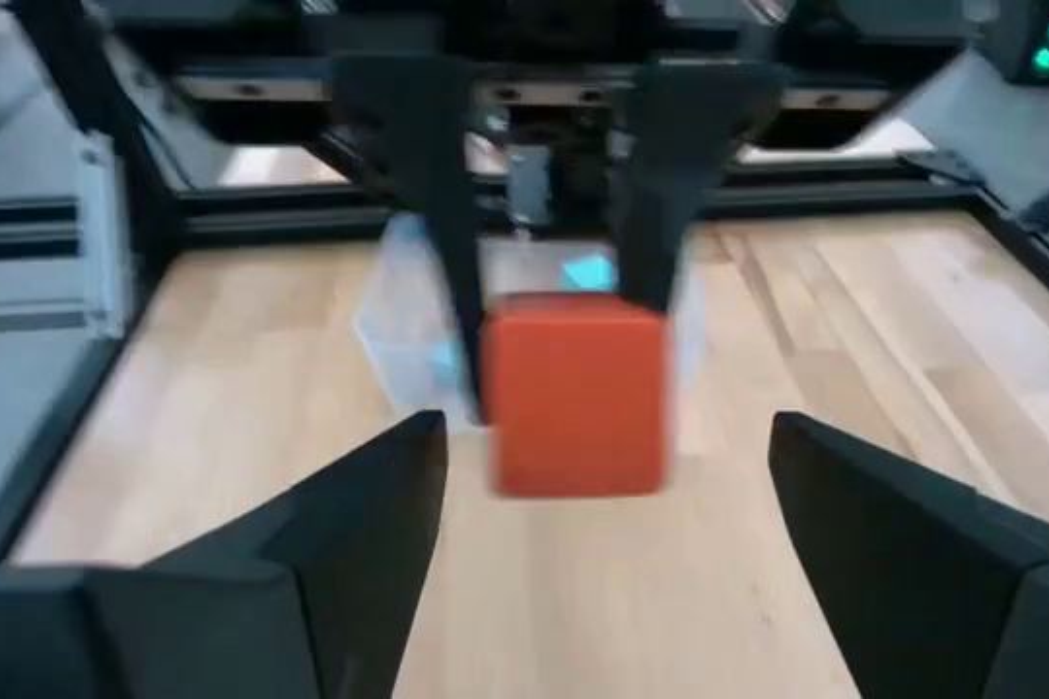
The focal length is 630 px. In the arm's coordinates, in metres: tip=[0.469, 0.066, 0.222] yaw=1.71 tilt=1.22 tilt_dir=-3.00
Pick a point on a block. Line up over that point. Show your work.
Block: at (579, 397)
Going straight down, the gripper lands at: (608, 450)
Gap right in the picture ~ -0.005 m
Gap up in the picture ~ 0.000 m
Picture right, in the arm's axes = (cos(yaw), sin(yaw)) = (cos(1.71), sin(1.71)) = (-0.139, 0.990)
Picture up, in the arm's axes = (-sin(yaw), cos(yaw)) = (-0.990, -0.139)
Move = gap right * picture right + gap up * picture up = -0.005 * (-0.139, 0.990) + 0.000 * (-0.990, -0.139) = (0.001, -0.005) m
New position = tip + move = (0.469, 0.066) + (0.001, -0.005) = (0.470, 0.061) m
Length of the move = sqrt(0.001**2 + (-0.005)**2) = 0.005 m
Lined up before moving (within 0.02 m)? 0.005 < 0.02, so yes
